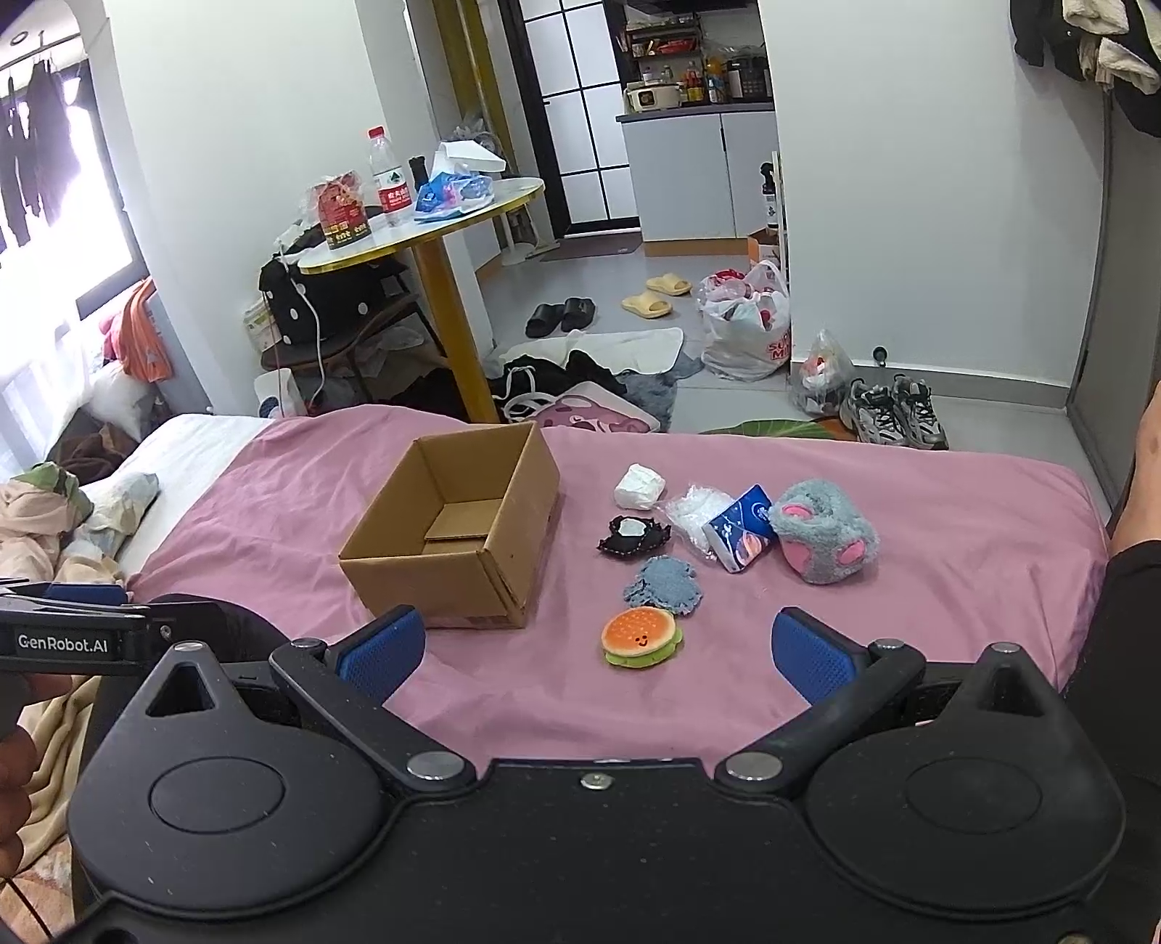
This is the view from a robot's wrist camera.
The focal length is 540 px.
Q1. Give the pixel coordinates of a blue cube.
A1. Not in view.

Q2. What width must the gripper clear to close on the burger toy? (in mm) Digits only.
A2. 64

